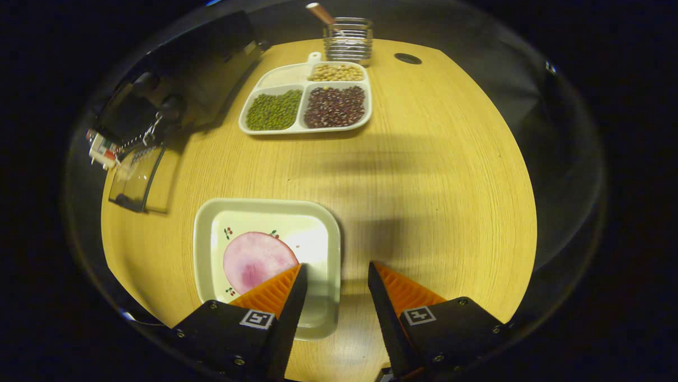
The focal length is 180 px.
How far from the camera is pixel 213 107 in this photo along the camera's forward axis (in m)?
0.168

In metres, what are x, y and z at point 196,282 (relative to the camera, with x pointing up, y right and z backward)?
(-0.110, -0.151, -0.120)

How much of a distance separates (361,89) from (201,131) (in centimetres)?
23.9

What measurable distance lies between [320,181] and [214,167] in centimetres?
13.5

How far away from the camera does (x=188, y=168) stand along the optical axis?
17.9cm

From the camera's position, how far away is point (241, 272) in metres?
0.133

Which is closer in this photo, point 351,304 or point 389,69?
point 351,304

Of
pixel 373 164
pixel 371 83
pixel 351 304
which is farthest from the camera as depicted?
pixel 371 83

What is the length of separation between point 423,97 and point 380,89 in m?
0.060

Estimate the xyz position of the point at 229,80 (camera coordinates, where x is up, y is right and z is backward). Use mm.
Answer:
(188, -162, -180)

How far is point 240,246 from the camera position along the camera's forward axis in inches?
5.61

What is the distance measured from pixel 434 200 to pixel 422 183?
0.022m

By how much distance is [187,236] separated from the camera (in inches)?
5.96

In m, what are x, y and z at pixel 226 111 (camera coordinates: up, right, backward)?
(0.137, -0.168, -0.205)

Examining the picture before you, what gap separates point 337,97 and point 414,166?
0.398 feet

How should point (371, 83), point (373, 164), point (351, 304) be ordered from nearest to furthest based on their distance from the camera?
point (351, 304), point (373, 164), point (371, 83)

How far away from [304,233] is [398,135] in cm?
14.6

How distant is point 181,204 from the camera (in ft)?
0.539

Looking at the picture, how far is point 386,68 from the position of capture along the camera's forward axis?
0.217 meters

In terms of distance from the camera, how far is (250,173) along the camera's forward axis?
17.0 cm

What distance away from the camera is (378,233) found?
0.147 meters

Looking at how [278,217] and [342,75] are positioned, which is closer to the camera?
[278,217]

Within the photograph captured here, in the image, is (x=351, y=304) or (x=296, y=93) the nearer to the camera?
(x=351, y=304)
